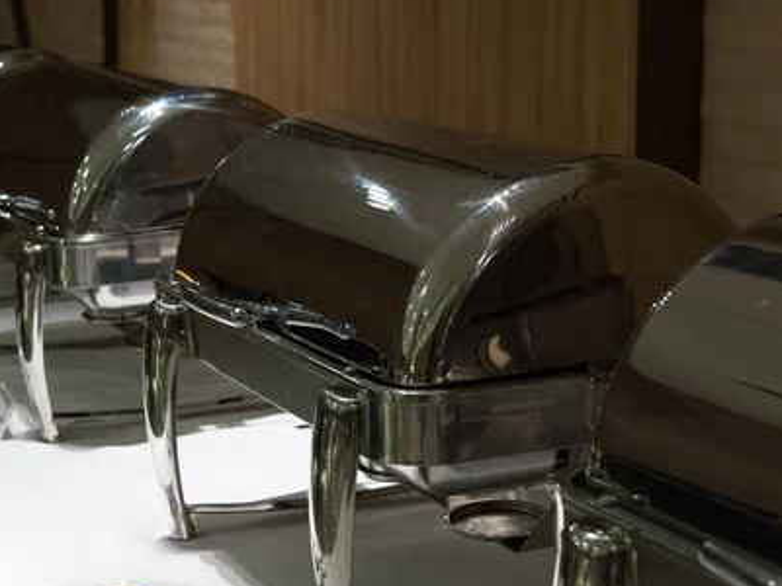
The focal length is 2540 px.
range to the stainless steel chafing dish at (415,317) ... 2.2 m.
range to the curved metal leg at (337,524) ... 2.2 m.
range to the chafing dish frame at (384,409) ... 2.2 m.
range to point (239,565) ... 2.6 m.
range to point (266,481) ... 2.8 m.
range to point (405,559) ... 2.6 m.
